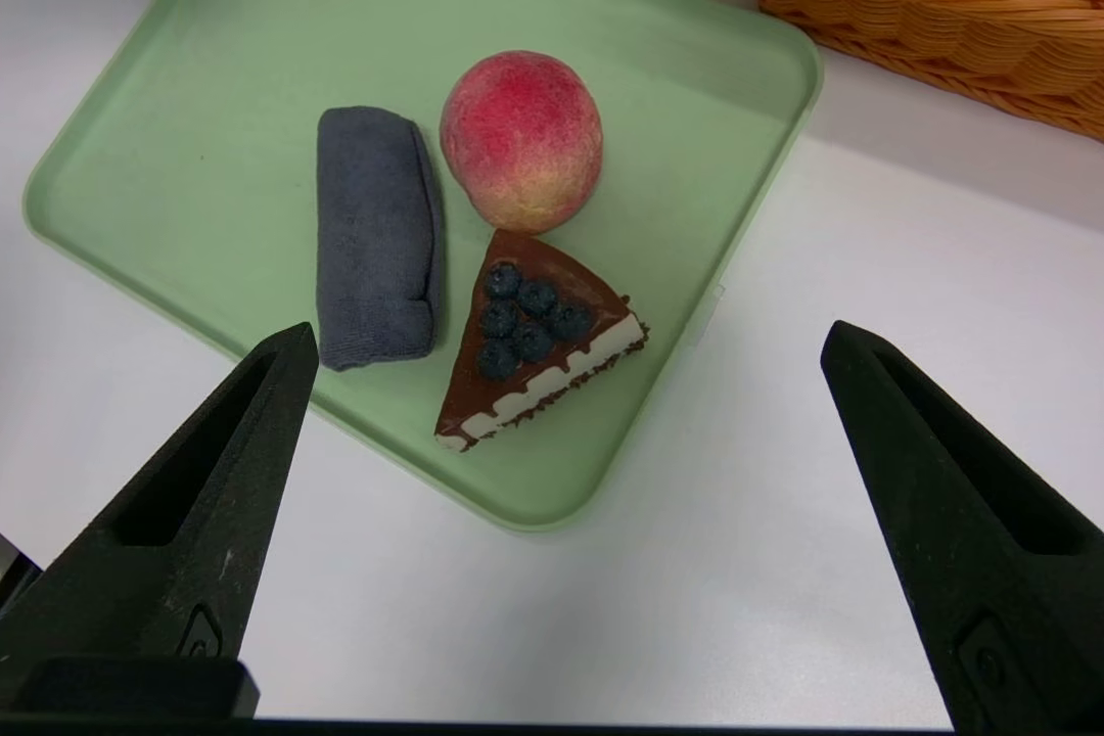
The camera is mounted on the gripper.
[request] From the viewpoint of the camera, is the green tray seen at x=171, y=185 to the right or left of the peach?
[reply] left
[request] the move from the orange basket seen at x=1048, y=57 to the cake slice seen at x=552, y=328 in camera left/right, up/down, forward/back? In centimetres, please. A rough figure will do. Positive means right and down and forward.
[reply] (-18, +10, +1)
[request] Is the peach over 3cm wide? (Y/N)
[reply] Y
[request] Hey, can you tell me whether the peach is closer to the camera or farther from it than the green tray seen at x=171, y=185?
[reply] closer
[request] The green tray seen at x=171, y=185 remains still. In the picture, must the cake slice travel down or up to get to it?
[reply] up
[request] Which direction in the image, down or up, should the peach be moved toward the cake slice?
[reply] down
